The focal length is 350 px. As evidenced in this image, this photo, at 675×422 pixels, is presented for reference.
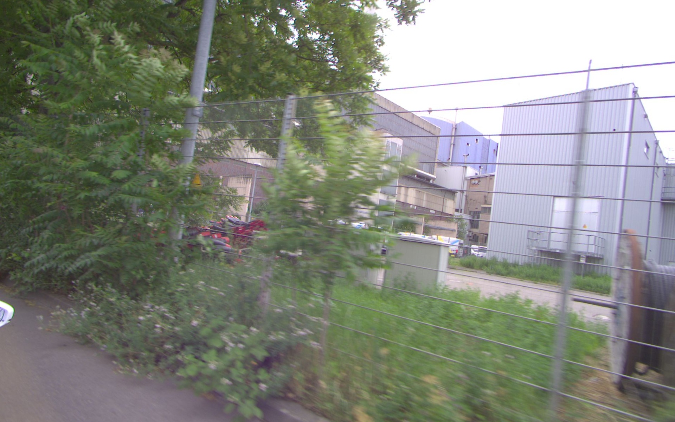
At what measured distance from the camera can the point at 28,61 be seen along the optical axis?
4.33 m

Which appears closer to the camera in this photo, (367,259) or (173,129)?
(367,259)

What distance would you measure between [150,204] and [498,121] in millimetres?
3480

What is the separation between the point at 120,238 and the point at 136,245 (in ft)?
0.85

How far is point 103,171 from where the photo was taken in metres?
4.17

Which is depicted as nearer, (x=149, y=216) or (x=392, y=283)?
(x=149, y=216)

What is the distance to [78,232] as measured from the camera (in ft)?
13.6

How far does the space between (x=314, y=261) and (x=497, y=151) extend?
1727mm

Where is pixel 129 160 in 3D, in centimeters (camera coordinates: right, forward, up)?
(-236, 391, 64)

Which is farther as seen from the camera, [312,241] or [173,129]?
[173,129]

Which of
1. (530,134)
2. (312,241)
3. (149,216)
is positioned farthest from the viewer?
(149,216)

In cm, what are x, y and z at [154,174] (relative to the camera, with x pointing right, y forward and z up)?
(-217, 408, 51)

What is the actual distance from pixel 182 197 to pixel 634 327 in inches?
194

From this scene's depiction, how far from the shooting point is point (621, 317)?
13.1 ft

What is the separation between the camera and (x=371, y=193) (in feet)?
8.28

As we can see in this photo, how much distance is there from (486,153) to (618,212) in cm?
2459

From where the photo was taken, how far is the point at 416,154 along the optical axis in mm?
2732

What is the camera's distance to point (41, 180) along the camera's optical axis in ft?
14.0

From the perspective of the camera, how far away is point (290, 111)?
351 centimetres

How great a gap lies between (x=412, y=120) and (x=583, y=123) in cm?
112

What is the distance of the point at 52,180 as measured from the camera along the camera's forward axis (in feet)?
12.6

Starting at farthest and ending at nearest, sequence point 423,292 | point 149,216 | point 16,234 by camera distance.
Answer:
1. point 423,292
2. point 16,234
3. point 149,216

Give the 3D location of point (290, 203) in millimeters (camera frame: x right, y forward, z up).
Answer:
(-390, 2813, 129)
